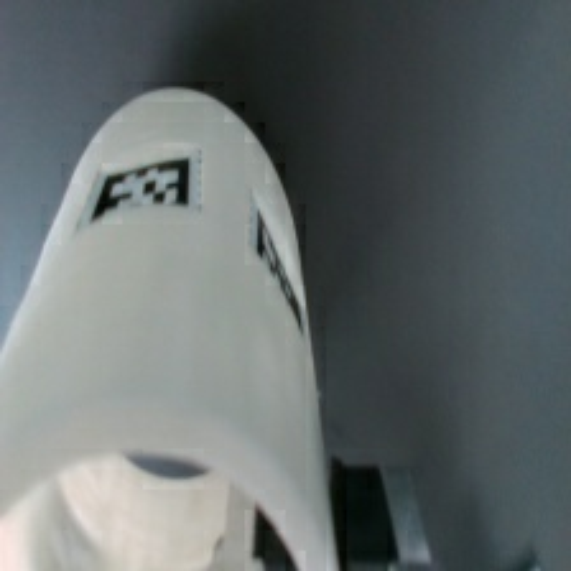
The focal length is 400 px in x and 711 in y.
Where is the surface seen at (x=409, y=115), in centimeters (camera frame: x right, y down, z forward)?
(4.5, -3.5, 15.1)

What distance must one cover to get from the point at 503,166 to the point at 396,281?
0.152 feet

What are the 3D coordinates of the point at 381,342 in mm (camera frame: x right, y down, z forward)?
(39, 15, 170)

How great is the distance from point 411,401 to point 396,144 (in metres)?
0.06

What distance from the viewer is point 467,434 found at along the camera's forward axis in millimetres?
179

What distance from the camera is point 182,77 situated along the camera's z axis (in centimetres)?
14.9

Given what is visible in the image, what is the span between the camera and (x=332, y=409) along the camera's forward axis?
177 millimetres

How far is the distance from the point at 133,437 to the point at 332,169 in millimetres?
101

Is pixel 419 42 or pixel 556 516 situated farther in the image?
pixel 556 516

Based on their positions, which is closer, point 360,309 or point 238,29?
point 238,29

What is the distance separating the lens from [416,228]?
0.16 meters

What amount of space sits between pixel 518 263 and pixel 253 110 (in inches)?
4.37

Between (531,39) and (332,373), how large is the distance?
0.337 ft

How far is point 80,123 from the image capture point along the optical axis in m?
0.15

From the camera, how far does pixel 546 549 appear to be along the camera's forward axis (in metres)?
0.19

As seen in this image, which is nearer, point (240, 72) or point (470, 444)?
point (240, 72)

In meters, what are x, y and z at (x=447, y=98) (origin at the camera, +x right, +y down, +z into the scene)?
(0.058, -0.038, 0.149)

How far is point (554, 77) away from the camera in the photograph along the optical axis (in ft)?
0.48

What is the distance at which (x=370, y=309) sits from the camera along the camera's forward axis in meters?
0.17

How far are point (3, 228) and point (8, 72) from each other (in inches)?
1.38

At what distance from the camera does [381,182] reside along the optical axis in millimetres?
156
